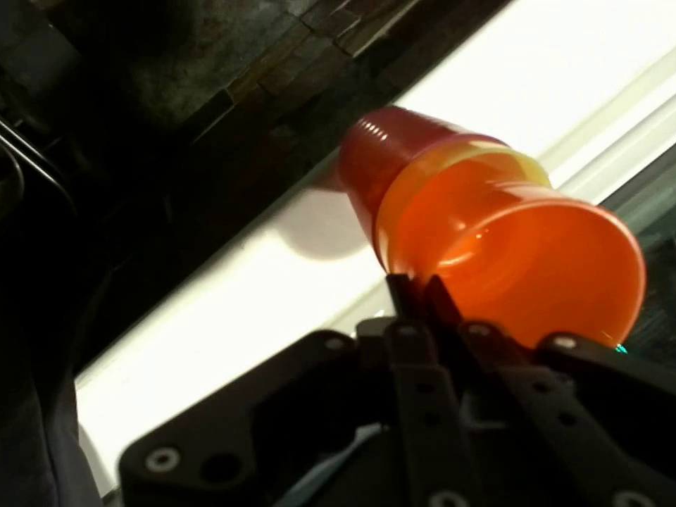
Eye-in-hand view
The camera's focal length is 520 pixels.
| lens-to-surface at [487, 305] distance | 0.19m |
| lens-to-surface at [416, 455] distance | 0.08m |
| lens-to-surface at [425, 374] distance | 0.10m |
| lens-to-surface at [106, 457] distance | 0.36m |
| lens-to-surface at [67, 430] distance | 0.30m |
